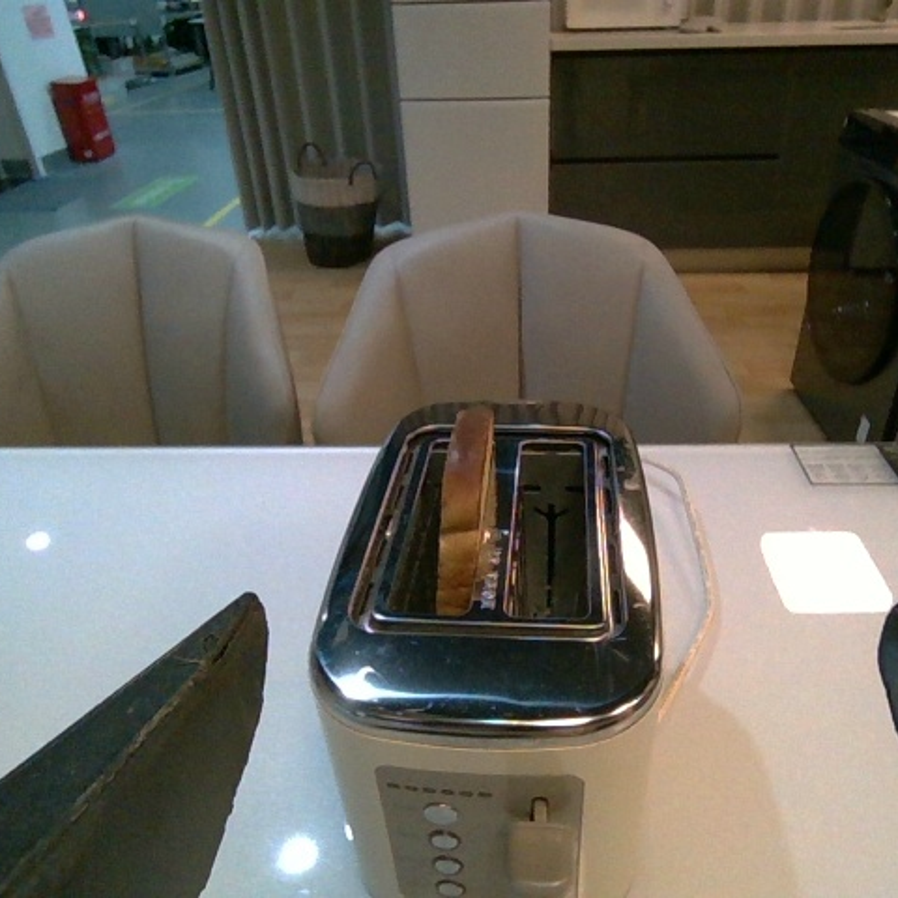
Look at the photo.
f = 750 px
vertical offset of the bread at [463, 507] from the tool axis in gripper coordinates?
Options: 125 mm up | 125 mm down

125 mm down

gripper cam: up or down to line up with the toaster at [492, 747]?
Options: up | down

down

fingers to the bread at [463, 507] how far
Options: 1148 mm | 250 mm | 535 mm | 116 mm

250 mm

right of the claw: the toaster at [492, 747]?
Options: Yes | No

No

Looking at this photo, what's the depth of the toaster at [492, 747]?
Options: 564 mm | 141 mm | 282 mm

282 mm

